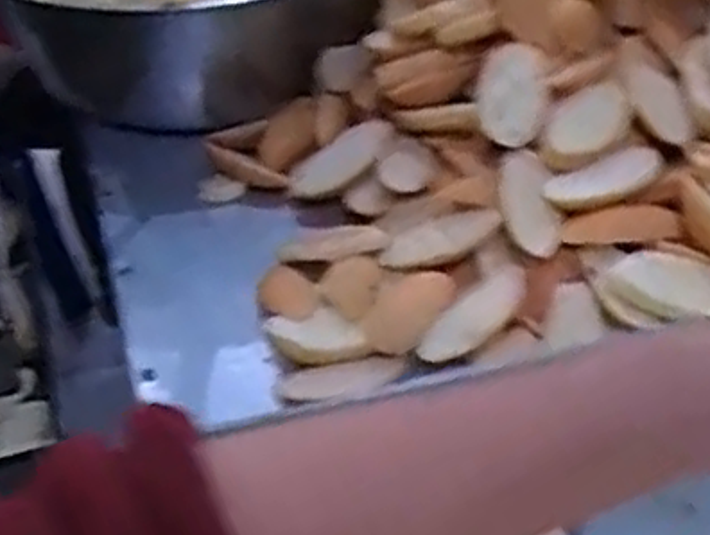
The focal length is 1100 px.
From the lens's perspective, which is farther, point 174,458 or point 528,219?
point 528,219

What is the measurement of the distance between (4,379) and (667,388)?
0.401m

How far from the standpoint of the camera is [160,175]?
84.9 centimetres

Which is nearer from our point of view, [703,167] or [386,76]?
[703,167]

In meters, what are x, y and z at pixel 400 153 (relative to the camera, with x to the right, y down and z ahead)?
(0.033, -0.082, 0.794)

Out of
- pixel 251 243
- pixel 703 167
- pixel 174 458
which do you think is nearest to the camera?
pixel 174 458

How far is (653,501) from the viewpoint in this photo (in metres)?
0.580

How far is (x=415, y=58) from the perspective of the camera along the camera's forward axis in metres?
0.787

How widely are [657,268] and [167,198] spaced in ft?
1.189

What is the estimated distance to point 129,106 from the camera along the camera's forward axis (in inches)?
36.24

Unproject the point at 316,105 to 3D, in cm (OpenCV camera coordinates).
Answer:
(-2.9, -12.3, 83.5)

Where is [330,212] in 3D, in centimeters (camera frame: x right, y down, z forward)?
(-1.8, -4.0, 80.2)

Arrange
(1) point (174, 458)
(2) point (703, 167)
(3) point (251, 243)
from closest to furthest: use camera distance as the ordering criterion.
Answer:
(1) point (174, 458)
(2) point (703, 167)
(3) point (251, 243)

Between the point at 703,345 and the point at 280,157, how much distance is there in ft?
1.642

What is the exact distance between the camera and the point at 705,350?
1.250 ft

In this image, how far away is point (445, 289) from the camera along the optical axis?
0.680 meters

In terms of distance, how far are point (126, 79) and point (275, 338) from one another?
1.063 ft

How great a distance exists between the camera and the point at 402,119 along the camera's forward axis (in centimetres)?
79.3

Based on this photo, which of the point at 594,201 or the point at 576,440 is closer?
the point at 576,440

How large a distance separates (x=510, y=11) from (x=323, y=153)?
170 mm

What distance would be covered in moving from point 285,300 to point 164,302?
95 millimetres

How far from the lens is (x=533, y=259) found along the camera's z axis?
0.678 metres

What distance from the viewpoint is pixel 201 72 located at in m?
0.846
